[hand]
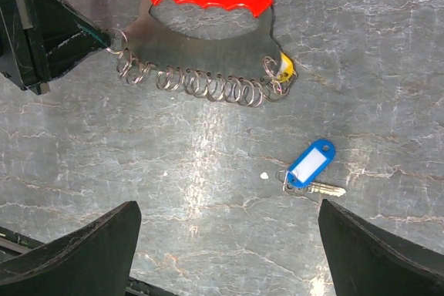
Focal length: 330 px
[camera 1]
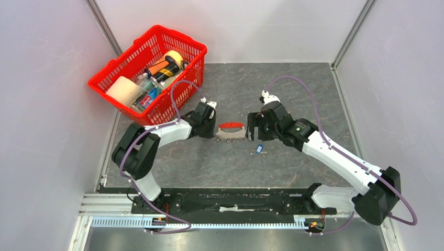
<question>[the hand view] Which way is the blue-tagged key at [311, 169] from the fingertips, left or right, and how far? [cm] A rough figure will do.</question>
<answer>right: 7</answer>
